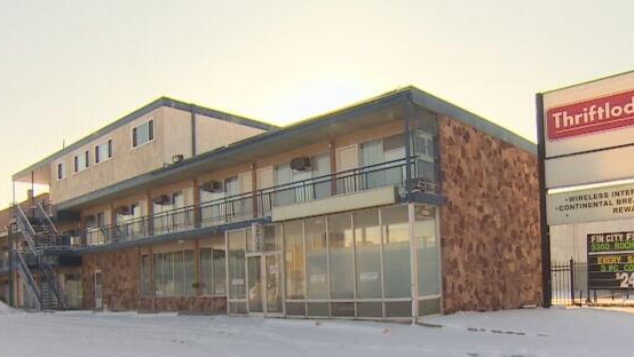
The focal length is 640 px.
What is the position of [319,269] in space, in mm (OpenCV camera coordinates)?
(80, 2564, 17962)

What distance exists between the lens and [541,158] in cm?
1798

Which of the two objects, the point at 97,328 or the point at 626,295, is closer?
the point at 97,328

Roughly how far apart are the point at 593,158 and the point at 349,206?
6609 millimetres

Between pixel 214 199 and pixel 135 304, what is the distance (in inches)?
295

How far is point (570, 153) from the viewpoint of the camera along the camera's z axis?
1756cm

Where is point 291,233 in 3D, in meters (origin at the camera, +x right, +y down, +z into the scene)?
(-0.77, 1.65, 19.00)

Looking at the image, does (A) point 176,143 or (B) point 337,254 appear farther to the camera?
(A) point 176,143

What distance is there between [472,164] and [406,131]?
3900 mm

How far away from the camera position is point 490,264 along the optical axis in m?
18.7

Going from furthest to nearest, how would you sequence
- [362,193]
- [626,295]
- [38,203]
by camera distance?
[38,203], [626,295], [362,193]

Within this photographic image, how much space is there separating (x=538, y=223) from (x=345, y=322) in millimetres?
9433

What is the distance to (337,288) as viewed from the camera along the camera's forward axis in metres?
17.4

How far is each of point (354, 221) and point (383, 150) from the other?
2233 millimetres

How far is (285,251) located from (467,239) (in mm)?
5336

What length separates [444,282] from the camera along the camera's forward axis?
16464 millimetres

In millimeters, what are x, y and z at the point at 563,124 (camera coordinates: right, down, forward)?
(6813, -1499, 17826)

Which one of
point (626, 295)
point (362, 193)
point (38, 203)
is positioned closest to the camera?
point (362, 193)

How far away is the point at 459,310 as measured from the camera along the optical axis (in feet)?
56.1

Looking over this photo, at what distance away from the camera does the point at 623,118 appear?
54.5ft

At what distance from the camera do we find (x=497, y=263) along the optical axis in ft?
62.8

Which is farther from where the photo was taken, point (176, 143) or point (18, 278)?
point (18, 278)

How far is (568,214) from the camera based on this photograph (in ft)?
57.4
